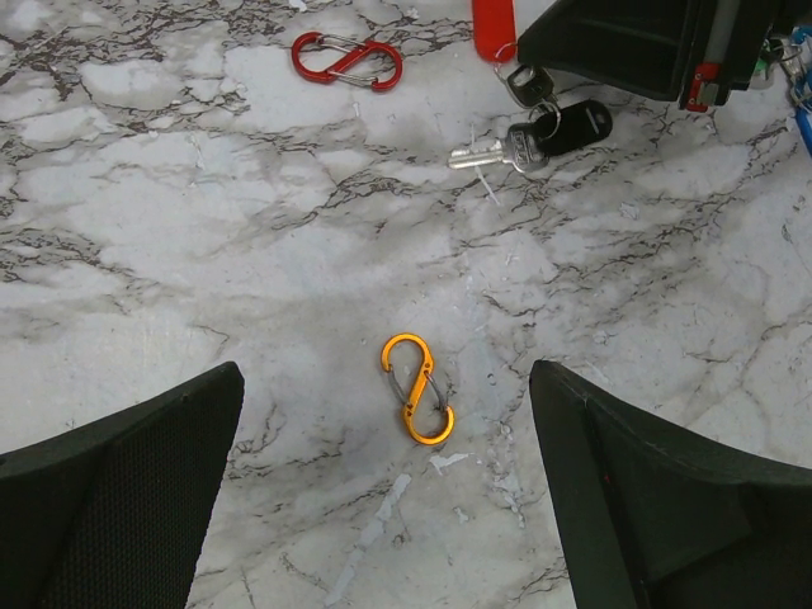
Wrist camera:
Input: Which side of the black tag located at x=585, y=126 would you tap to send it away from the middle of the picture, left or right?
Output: left
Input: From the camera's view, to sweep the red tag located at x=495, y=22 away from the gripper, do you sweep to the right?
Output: yes
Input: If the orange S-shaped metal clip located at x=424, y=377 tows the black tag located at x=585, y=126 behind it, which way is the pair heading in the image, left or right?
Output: left
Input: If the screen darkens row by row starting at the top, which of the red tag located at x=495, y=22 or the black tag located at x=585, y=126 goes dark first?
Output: the red tag
